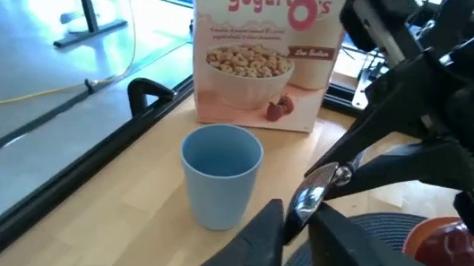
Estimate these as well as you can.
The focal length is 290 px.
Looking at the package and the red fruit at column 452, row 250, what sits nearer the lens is the red fruit.
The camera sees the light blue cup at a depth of 31.5 cm.
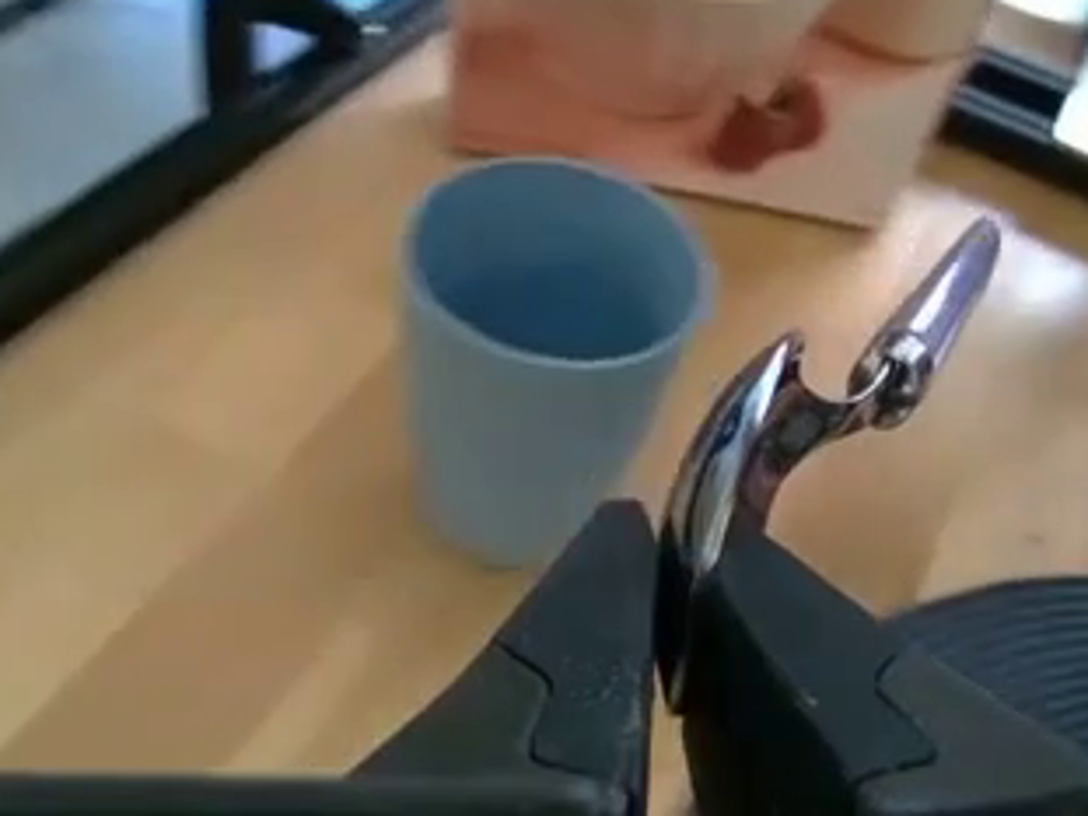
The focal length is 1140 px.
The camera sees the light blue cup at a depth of 32.2 cm.
